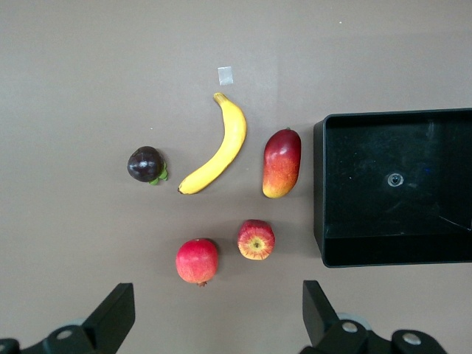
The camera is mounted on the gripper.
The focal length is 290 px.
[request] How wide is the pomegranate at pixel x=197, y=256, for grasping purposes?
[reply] ~7.2 cm
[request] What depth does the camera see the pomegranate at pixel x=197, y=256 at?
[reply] ~49.5 cm
